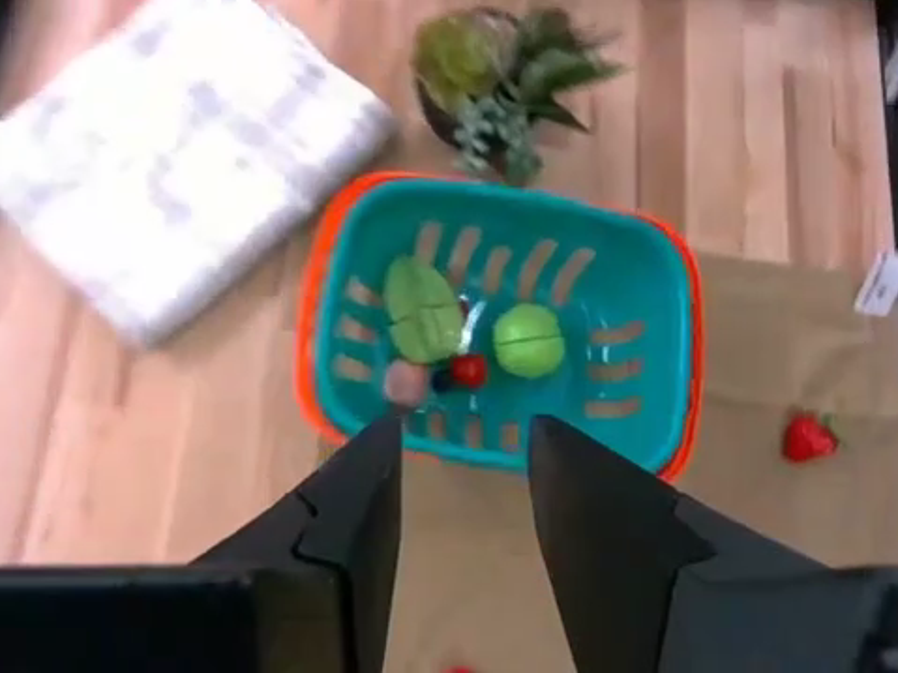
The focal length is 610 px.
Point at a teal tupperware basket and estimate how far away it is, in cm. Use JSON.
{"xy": [525, 248], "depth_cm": 41.5}
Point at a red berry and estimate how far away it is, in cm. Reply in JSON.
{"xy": [467, 364], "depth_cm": 41.6}
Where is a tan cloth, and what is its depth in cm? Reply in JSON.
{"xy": [801, 353], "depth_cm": 46.4}
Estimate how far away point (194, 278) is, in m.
0.40
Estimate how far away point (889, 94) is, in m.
0.53
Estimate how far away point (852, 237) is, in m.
0.49
